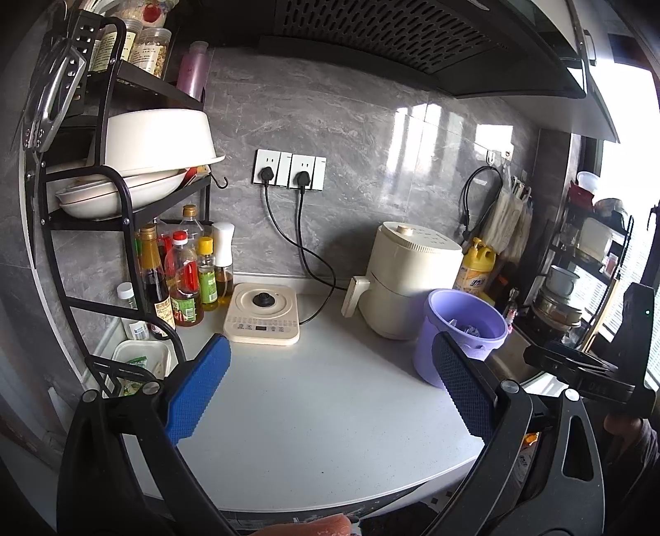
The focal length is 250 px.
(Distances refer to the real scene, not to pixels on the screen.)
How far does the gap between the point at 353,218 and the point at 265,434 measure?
0.56m

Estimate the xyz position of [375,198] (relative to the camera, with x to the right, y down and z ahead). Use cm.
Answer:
(12.7, -18.2, 68.1)

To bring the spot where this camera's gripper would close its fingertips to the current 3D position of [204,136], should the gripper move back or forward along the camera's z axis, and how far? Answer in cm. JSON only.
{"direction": "forward", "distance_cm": 14.2}

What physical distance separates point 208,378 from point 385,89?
28.19 inches

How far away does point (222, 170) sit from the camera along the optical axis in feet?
1.83

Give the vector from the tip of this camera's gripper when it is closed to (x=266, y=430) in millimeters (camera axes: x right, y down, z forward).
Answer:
(-102, 234, 209)

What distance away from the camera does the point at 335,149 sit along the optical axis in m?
0.60

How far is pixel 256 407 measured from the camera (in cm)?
37.6

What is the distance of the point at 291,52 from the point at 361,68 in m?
0.18

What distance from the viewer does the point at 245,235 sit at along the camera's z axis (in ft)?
2.12

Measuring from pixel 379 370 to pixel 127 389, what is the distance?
50.2 cm

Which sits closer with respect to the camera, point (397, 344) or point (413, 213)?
point (397, 344)

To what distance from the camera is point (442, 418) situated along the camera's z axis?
1.296 ft

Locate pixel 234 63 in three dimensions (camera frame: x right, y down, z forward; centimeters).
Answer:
(-23.2, -48.9, 44.1)

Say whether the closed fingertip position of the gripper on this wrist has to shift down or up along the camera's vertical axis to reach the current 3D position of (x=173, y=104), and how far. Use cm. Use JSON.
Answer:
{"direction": "up", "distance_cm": 33.2}

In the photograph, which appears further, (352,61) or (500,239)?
(500,239)

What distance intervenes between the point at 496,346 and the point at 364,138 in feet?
1.88

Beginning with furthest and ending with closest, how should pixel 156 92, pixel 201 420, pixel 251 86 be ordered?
pixel 251 86, pixel 201 420, pixel 156 92

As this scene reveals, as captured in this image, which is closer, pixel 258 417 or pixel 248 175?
pixel 258 417

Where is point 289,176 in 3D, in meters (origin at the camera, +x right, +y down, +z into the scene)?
(-0.099, -0.218, 0.598)

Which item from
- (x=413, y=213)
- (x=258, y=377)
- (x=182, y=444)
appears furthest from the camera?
(x=413, y=213)

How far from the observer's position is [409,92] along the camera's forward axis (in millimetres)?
559

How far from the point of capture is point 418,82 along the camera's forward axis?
1.676 ft

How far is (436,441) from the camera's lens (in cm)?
34.6

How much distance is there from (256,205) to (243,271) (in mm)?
193

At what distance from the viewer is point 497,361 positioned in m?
0.75

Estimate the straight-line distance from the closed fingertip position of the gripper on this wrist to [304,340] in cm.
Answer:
45.8
